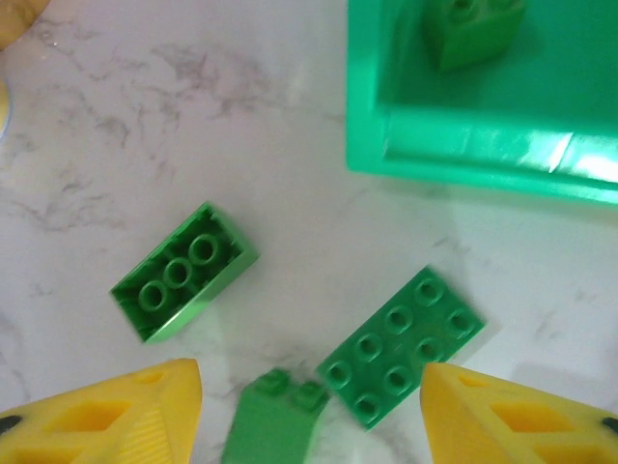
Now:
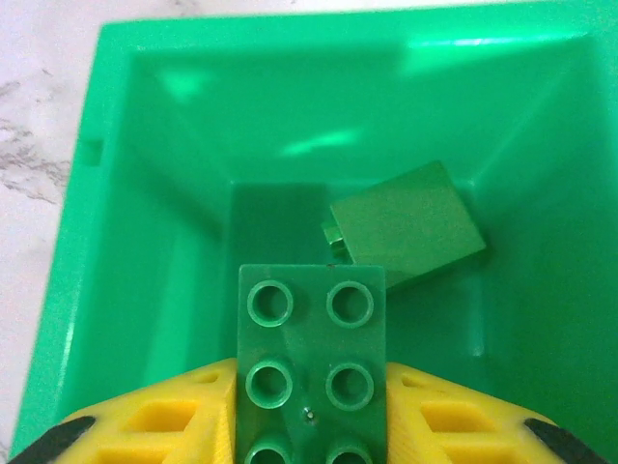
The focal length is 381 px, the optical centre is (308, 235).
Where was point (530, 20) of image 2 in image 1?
out of view
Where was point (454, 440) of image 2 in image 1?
on the gripper
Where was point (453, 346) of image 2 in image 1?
out of view
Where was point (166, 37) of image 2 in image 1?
out of view
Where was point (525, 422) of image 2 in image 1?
on the gripper
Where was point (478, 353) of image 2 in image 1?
out of view
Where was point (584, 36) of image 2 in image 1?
out of view
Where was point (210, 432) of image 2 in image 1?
on the gripper
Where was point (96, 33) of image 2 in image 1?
out of view
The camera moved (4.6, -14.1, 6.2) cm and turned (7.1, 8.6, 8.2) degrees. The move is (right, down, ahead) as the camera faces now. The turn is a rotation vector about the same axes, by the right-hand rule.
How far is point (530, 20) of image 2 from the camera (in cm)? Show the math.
In image 1: out of view, so can't triangulate
Depth ≈ 8.0 cm
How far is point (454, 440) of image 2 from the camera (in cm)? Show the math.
In image 1: it moves with the camera, so can't triangulate
Depth ≈ 5.8 cm
